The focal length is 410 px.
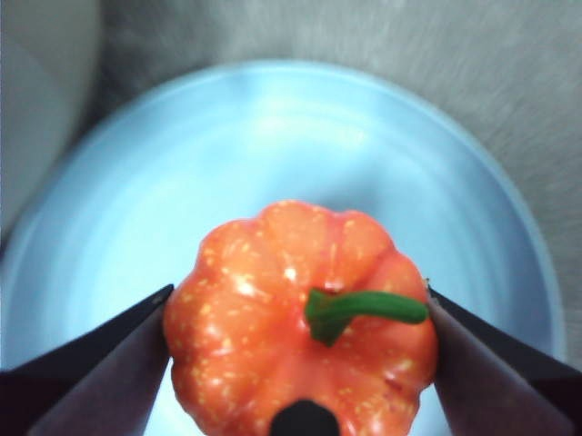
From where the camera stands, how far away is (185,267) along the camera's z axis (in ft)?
0.571

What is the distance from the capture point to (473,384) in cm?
10.0

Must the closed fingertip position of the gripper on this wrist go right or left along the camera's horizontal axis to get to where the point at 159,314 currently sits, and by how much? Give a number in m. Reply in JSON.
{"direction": "left", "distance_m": 0.040}

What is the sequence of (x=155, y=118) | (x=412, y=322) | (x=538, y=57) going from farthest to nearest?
(x=538, y=57) > (x=155, y=118) > (x=412, y=322)

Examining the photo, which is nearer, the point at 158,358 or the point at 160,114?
the point at 158,358

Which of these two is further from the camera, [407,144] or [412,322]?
[407,144]

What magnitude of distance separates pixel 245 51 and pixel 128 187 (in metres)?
0.086

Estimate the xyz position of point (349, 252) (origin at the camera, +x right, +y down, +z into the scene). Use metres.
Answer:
(0.015, 0.010, 0.117)

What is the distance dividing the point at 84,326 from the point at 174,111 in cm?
9.5

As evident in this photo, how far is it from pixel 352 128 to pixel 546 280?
96 mm

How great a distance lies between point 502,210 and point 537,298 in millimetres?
35

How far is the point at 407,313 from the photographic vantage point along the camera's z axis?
3.83 inches

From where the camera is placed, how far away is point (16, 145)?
133 millimetres

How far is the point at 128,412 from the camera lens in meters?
0.100

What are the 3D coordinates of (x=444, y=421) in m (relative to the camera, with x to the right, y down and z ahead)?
(0.057, 0.080, 0.161)

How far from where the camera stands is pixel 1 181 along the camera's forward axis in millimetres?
135

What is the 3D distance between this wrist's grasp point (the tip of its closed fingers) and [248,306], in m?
0.032

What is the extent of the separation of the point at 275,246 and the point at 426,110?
0.302 feet

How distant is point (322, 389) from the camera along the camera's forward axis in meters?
0.094

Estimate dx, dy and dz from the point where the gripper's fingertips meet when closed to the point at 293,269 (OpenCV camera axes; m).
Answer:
(-0.001, -0.011, -0.022)

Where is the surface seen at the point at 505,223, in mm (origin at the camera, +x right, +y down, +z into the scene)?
(81, 3, 162)

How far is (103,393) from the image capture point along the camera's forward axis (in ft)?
0.306

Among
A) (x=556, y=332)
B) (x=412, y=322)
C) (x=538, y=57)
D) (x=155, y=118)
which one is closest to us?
(x=412, y=322)

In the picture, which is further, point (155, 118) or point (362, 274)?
point (155, 118)

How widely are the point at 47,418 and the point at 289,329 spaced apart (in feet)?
0.177

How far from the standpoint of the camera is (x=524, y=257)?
158 millimetres

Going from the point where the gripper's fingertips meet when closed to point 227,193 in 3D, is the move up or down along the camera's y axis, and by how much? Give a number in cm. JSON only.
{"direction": "up", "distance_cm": 3.6}
